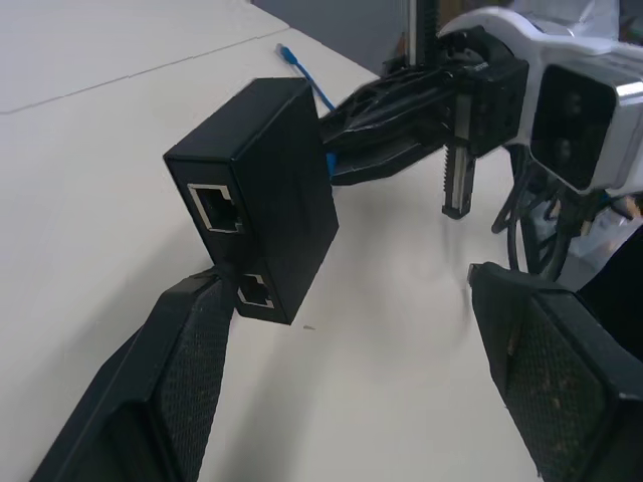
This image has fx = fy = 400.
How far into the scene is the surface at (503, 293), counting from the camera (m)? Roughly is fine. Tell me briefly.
Looking through the camera, the surface at (503, 293) is about 0.08 m away.
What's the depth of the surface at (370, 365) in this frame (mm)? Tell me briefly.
The surface at (370, 365) appears at a camera distance of 214 mm.
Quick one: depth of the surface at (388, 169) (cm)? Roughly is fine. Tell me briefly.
The surface at (388, 169) appears at a camera distance of 17 cm.
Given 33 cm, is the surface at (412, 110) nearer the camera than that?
Yes
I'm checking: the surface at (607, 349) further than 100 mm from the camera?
No
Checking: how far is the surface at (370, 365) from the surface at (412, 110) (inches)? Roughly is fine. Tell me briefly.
The real-world distance between the surface at (370, 365) and the surface at (412, 110) is approximately 5 in.
